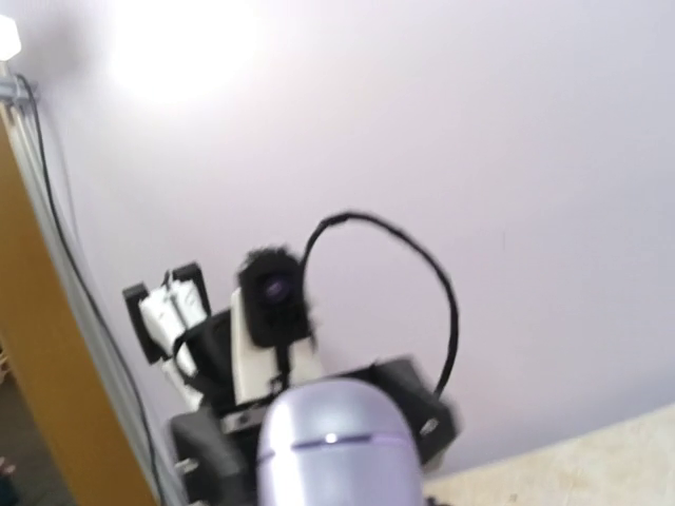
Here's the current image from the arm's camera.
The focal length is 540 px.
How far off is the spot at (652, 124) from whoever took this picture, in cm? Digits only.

66.5

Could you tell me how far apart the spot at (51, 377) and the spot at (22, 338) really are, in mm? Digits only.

146

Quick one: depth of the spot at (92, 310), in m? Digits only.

0.767

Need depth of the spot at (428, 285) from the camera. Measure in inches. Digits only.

29.0

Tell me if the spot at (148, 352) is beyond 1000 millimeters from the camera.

no

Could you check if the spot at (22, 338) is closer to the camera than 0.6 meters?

no

